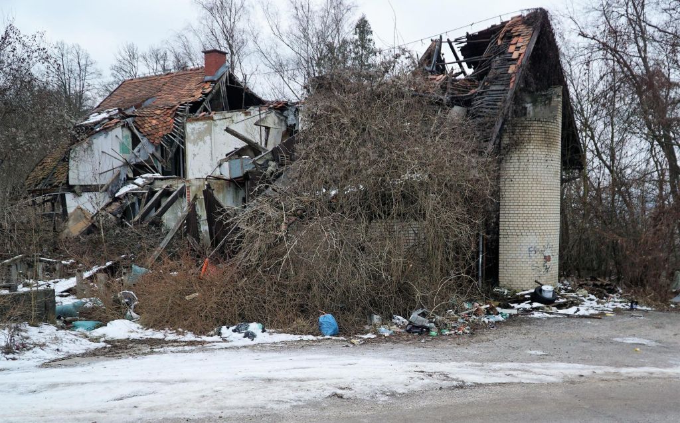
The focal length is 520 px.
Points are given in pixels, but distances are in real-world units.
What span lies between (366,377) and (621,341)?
5.33 m

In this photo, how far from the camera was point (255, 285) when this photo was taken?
32.4 feet

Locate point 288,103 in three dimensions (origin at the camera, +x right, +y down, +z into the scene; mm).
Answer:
(-1816, -3796, 18406)

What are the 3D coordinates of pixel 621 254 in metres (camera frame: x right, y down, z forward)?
(7.82, 1.20, 14.47)

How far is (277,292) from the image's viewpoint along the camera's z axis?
9789 mm

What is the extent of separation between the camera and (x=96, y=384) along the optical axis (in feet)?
20.0

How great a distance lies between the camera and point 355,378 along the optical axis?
6.45 meters

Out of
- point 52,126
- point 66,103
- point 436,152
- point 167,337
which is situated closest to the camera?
point 167,337

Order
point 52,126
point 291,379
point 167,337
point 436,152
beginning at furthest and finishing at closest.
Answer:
1. point 52,126
2. point 436,152
3. point 167,337
4. point 291,379

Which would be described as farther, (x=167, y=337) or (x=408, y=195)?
(x=408, y=195)

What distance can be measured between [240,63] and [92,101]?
1428 cm

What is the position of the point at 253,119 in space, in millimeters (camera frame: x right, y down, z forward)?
(-2980, -3151, 17938)

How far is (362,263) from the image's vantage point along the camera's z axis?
32.8 ft

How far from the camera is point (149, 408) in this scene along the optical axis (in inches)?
209

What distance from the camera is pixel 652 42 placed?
51.9 ft

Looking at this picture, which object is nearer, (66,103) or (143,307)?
(143,307)

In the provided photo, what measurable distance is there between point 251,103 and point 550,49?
15.1m

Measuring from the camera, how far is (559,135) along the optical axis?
13.6 meters

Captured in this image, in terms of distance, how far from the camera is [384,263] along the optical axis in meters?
10.2

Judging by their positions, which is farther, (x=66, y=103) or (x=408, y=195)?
(x=66, y=103)

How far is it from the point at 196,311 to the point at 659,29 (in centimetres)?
1506

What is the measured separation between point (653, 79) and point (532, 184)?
5.24m

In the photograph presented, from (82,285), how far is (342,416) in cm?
809
